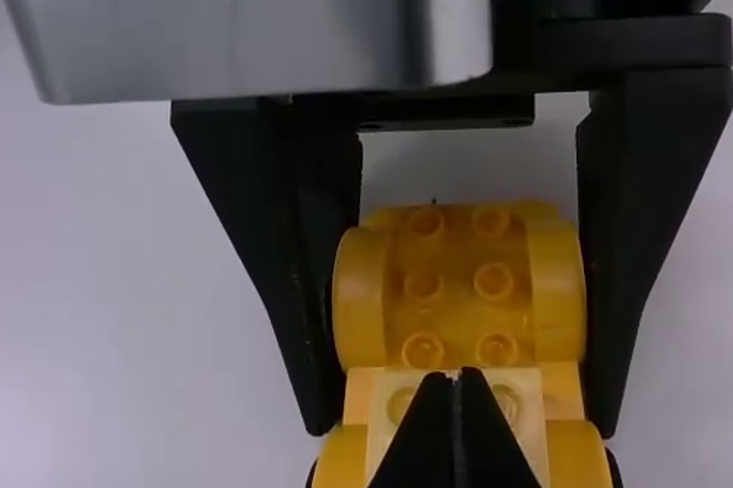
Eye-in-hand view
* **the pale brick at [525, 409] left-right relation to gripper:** right
